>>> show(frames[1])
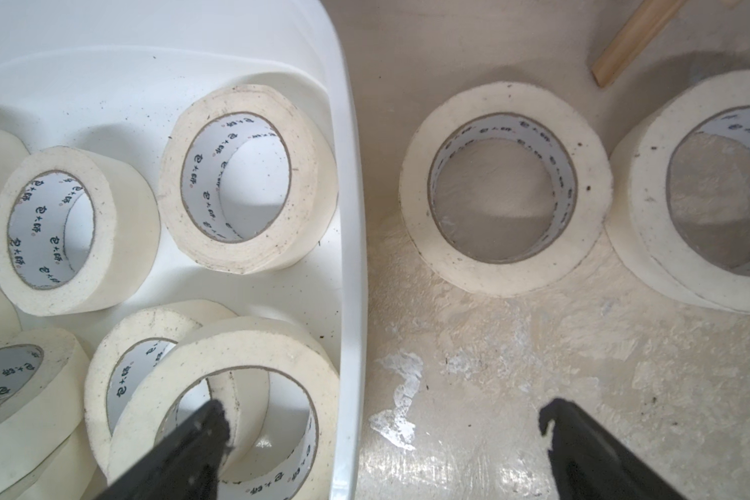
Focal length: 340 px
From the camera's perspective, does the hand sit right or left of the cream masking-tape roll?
Right

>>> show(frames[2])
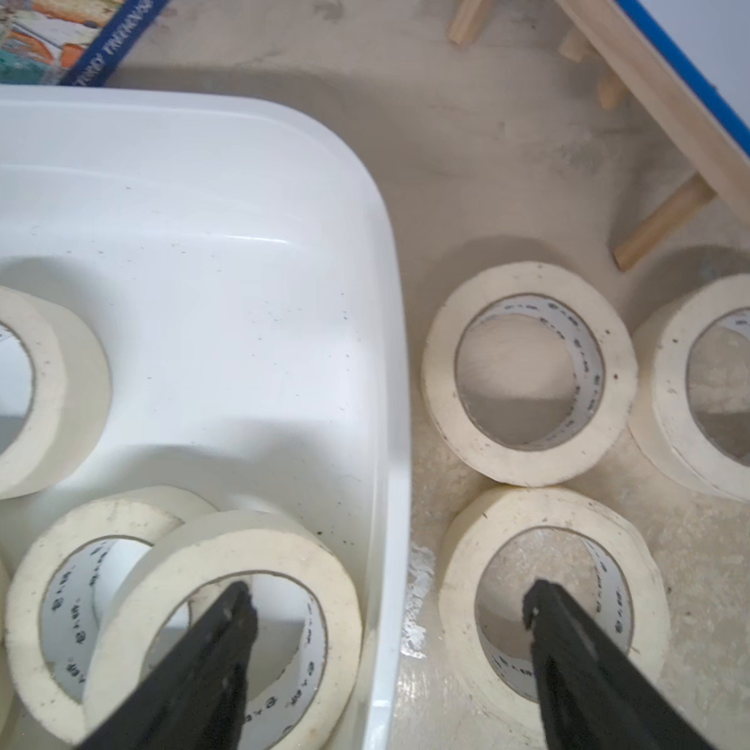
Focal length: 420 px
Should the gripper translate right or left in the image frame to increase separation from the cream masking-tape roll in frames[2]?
Left

